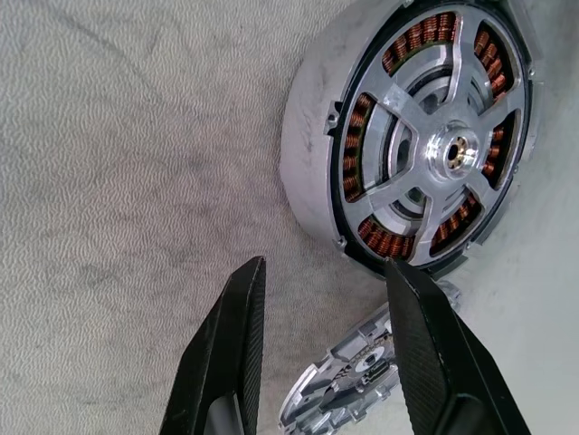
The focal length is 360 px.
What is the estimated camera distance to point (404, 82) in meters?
0.111

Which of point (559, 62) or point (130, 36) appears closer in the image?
point (130, 36)

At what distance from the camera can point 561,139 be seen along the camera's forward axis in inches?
8.30

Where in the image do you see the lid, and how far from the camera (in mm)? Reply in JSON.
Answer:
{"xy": [348, 385], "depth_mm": 156}

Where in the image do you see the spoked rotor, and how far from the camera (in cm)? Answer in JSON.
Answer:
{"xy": [444, 153], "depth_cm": 11.5}

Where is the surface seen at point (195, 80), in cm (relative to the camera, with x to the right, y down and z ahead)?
(-2.6, -4.0, 10.3)

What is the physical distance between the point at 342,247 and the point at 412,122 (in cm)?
4.4

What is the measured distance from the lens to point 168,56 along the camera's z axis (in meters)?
0.098

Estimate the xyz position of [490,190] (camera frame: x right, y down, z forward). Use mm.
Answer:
(81, -10, 139)

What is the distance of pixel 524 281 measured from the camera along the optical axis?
24.2 centimetres

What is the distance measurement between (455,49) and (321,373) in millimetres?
128

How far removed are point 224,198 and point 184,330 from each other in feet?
0.161

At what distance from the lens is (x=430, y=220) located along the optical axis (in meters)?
0.126

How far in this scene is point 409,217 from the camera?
126 mm

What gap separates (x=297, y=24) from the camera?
0.371ft

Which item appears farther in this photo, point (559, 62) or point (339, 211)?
point (559, 62)

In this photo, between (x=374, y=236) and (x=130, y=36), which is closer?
(x=130, y=36)

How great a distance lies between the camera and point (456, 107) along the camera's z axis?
12.4 cm
